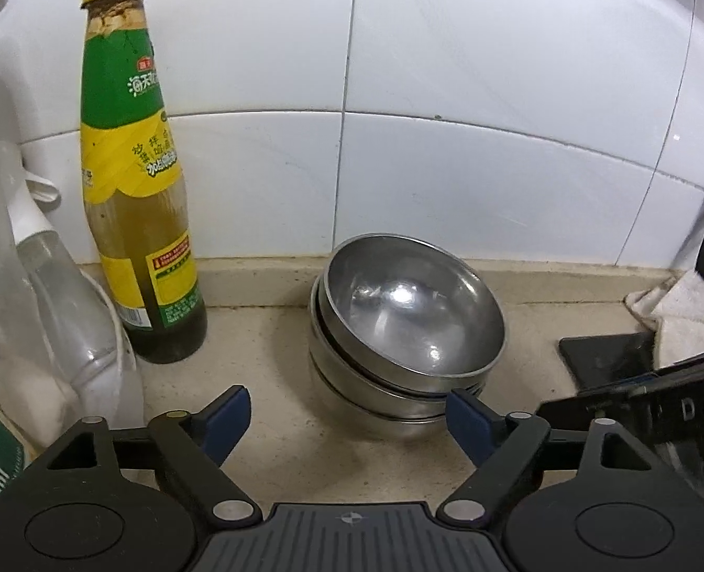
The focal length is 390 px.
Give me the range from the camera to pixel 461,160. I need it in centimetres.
29.6 centimetres
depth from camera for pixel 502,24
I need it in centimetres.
23.0 centimetres
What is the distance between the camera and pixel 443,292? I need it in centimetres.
25.6 centimetres
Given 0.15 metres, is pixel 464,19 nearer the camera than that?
No
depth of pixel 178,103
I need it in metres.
0.244 metres
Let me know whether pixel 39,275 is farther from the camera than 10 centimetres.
Yes
